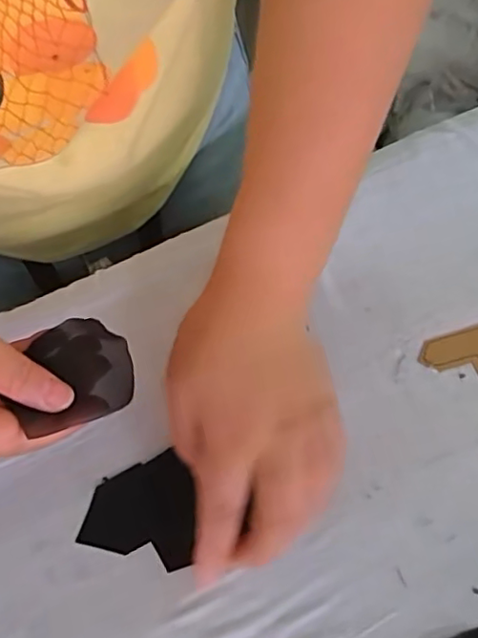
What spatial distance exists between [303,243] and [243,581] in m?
0.170

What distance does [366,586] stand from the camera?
292 millimetres

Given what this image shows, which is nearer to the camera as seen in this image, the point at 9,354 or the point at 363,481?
the point at 9,354

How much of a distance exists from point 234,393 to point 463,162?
258mm

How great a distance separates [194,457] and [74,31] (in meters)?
0.185

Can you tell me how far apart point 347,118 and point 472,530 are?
0.216m

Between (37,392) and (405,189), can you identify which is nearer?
(37,392)

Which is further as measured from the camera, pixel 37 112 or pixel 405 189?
pixel 405 189

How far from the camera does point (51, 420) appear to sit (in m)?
0.269

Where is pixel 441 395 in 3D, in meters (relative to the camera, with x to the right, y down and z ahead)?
(0.115, 0.044, 0.337)

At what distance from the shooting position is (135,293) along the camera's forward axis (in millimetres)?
376

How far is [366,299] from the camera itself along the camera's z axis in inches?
14.21

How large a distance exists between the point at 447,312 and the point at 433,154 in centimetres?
12.2

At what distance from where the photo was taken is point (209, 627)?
0.938 feet

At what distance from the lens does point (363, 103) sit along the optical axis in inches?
10.85

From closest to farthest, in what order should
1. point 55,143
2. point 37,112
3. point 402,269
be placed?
point 37,112
point 55,143
point 402,269

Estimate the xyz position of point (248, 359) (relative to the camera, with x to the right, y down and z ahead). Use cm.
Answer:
(0.4, 1.8, 26.4)

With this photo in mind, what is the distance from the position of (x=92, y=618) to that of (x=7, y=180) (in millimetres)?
221

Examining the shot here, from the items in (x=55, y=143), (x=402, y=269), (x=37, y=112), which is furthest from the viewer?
(x=402, y=269)

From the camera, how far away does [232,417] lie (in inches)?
10.15

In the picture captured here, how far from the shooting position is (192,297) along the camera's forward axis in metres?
0.384

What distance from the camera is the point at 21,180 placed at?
11.88 inches

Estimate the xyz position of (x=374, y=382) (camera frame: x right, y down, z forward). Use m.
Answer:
(0.078, 0.037, 0.342)
